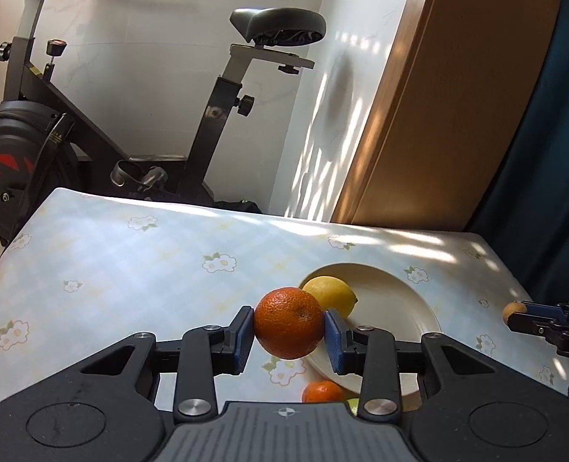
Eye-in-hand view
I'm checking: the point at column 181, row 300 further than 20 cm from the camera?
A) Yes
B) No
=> A)
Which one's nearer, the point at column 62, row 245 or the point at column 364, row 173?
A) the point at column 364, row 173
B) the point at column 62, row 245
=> B)
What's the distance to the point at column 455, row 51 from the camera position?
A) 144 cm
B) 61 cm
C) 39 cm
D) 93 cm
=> C)
